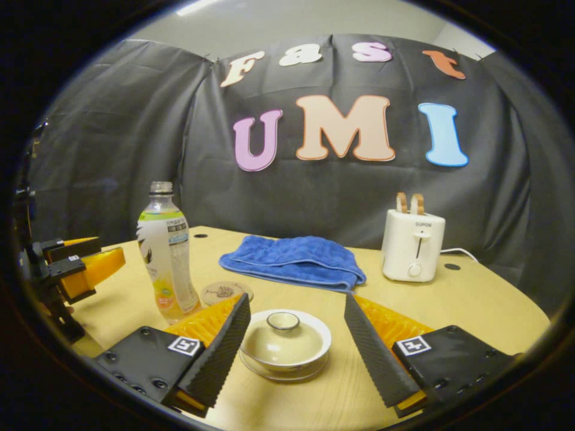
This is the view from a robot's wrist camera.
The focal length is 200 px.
Is the camera more than 60 cm away from the surface at column 215, row 213? (Y/N)
Y.

How far is the surface at column 418, row 269 from me, looking through this camera? Measure in centimeters. Round it. Just the number.
34

What's the depth of the surface at column 297, row 302 in this frame? Measure in centimeters. Round it. Just the number.
31

For this image, determine the depth of the surface at column 347, row 346. Measure in centimeters. Round it. Just the number.
19

Ranking the surface at column 274, row 117 and the surface at column 379, row 236 by distance from the camera, which comes out farther?
surface at column 274, row 117

The surface at column 341, row 86 is how far from the camera? Measure in centimeters. Round it. Just the number.
68

